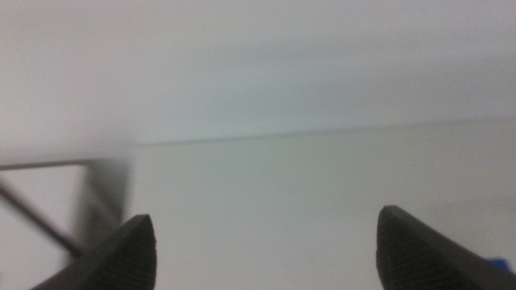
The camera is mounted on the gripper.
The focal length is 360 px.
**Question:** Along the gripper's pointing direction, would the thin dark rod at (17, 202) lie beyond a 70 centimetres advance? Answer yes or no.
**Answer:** no

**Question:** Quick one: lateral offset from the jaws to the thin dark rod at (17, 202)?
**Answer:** 29.8 centimetres left

